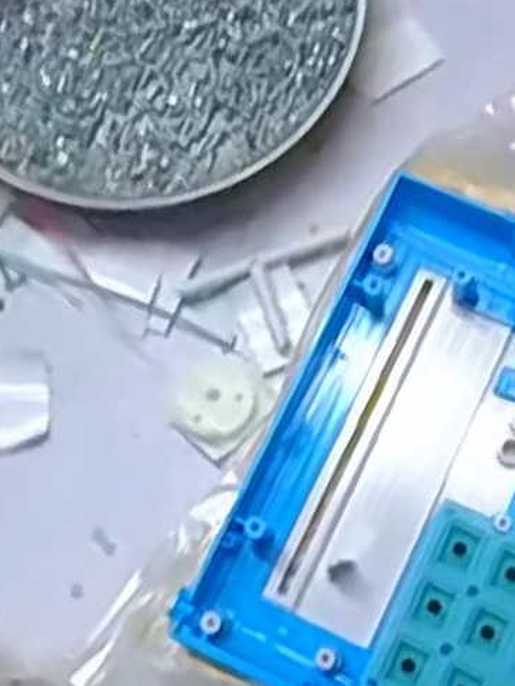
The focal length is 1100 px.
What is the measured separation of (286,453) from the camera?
0.947ft

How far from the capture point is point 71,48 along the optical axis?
1.158 ft

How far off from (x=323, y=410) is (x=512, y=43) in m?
0.138

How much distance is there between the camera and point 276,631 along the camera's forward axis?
27.1cm

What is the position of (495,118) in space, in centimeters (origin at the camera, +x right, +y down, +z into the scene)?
(7.0, -6.6, 31.9)

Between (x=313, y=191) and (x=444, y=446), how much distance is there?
9.7cm

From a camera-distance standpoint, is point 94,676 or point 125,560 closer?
point 94,676

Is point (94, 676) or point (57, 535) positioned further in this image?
point (57, 535)

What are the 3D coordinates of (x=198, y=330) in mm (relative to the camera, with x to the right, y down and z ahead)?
(-17, -4, 331)

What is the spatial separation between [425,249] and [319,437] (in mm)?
58

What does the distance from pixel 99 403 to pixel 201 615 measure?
0.084 meters

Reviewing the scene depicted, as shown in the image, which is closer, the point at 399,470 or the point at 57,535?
the point at 399,470

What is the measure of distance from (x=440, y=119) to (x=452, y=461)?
11.6 cm

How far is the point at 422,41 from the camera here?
34.6 cm

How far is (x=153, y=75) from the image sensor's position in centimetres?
35.2

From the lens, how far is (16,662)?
1.015 ft

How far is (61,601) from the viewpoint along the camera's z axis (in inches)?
12.37

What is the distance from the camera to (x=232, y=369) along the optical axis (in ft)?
1.060

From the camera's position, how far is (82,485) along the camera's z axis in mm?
324

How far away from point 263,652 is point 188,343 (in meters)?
0.100

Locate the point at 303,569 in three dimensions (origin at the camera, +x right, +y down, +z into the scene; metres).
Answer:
(0.012, 0.057, 0.279)
